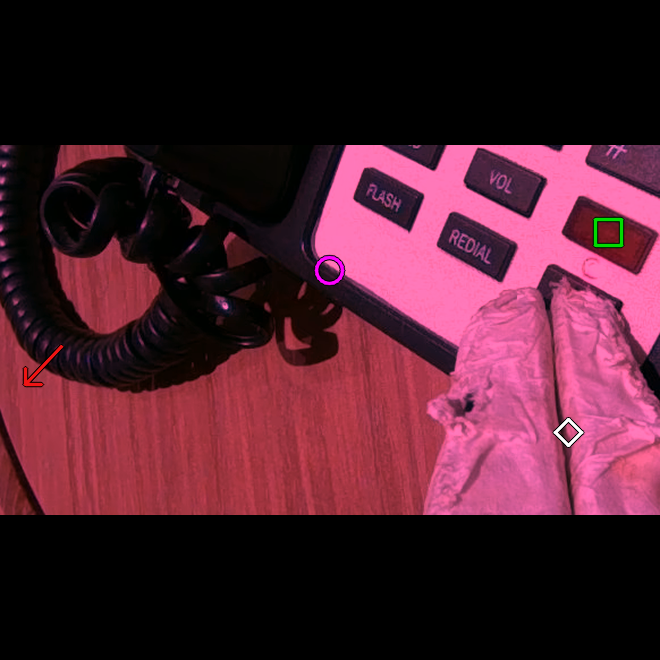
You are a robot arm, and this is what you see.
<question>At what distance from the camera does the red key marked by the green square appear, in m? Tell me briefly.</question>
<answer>It's about 0.112 m away.</answer>
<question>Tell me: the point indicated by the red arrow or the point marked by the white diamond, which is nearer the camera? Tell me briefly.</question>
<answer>The point marked by the white diamond is closer.</answer>
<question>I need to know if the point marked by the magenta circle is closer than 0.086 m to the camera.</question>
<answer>no</answer>
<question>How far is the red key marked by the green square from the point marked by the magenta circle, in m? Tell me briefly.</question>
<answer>About 0.058 m apart.</answer>
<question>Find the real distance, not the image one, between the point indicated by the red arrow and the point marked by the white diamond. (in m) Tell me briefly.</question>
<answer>Around 0.213 m, point to point.</answer>
